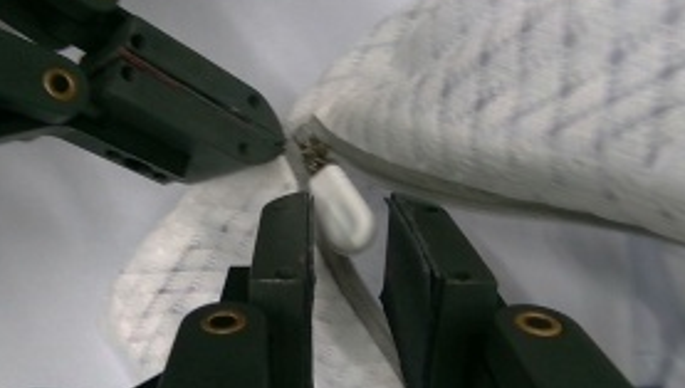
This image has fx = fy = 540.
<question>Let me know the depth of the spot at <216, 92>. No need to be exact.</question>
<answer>10 centimetres</answer>
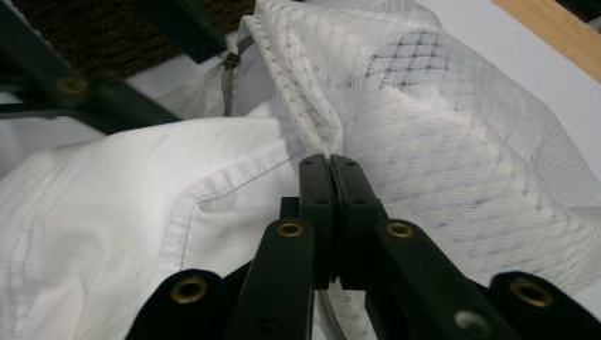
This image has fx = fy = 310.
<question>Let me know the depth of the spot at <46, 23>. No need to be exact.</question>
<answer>20 centimetres</answer>
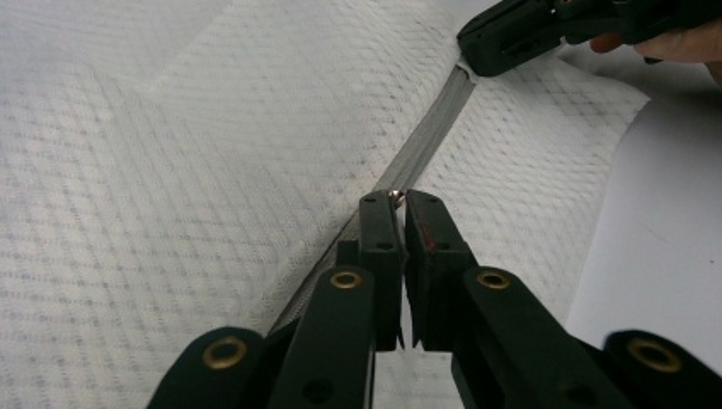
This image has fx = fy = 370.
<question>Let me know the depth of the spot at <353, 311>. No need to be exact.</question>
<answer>6 centimetres</answer>
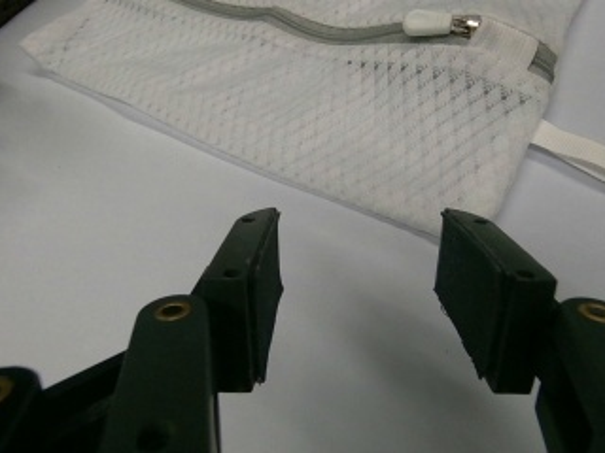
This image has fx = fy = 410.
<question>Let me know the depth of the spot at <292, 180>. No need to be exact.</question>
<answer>16 centimetres</answer>
